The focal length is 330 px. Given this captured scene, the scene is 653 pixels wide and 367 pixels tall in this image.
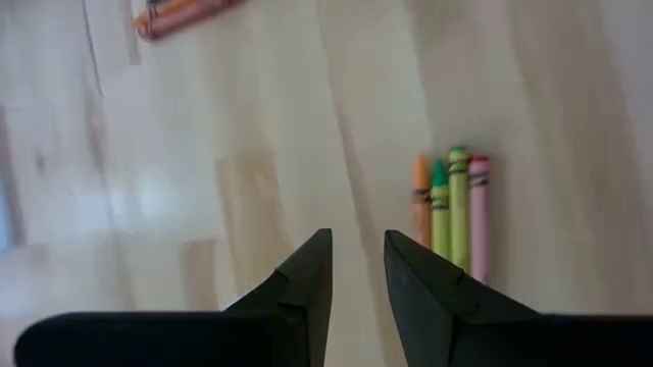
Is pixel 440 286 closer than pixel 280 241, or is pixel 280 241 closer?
pixel 440 286

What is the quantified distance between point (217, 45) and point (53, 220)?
0.205 meters

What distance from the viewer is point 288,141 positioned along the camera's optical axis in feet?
0.627

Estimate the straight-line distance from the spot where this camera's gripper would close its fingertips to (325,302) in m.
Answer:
0.032

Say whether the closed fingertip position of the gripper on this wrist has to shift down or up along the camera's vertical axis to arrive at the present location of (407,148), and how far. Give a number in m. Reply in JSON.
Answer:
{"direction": "up", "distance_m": 0.039}

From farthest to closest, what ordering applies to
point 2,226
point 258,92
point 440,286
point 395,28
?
point 2,226 > point 258,92 > point 395,28 > point 440,286

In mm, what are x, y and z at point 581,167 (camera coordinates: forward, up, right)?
(143, 8, 110)

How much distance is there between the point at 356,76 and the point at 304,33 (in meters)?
0.041

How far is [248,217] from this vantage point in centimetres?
20.3

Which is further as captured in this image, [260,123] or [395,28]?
[260,123]

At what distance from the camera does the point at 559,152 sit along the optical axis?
14.6 cm

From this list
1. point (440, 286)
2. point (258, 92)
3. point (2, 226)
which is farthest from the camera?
point (2, 226)

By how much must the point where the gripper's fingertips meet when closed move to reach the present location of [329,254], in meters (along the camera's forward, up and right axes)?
(-0.023, 0.001, -0.010)

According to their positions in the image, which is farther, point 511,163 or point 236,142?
point 236,142

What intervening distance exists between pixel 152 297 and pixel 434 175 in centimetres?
21.0

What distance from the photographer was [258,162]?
199mm

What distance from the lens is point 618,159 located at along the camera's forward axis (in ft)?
0.454

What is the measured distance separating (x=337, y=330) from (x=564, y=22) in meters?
0.187

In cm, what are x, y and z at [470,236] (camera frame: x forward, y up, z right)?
(15.4, -2.3, 6.6)

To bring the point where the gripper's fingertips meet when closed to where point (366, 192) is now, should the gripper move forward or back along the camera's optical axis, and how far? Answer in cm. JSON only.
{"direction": "forward", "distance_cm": 6.7}

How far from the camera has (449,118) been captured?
0.527 ft

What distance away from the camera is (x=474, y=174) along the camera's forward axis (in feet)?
0.496

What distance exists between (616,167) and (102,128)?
31.0cm

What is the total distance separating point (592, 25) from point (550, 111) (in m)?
0.038

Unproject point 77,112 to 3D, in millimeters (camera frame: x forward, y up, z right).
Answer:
(251, 57, -194)

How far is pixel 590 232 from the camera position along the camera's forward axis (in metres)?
0.143

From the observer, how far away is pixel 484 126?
0.510 feet
